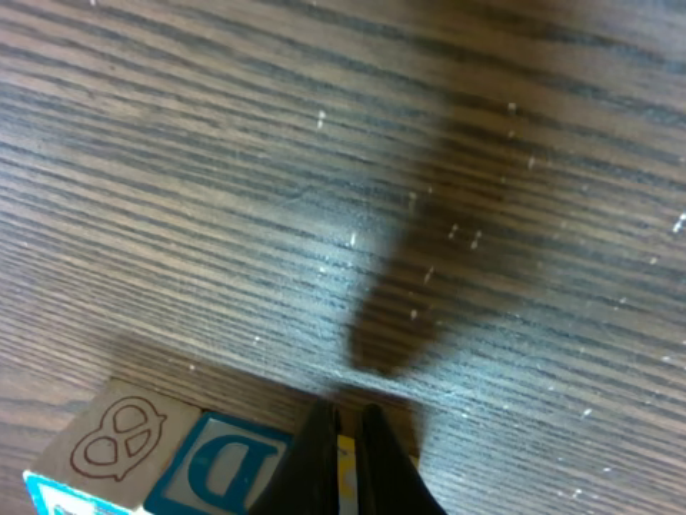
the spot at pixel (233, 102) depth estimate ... 8.0 cm
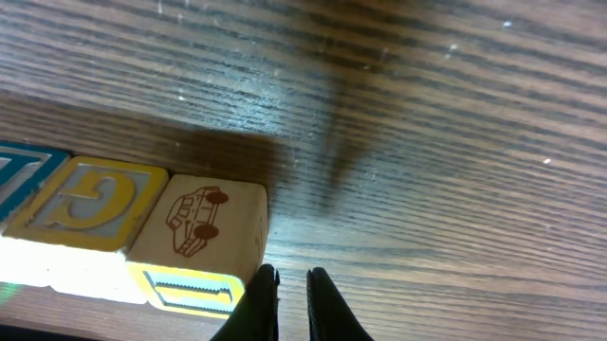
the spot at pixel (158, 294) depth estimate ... 8.7 cm
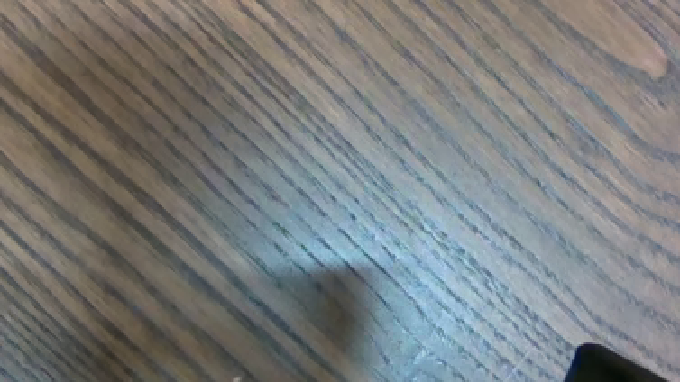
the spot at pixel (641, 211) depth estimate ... 17.7 cm
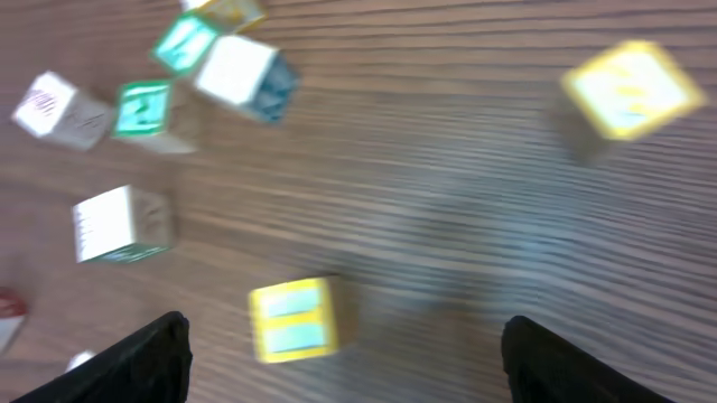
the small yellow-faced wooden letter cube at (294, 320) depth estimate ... 14.4 cm
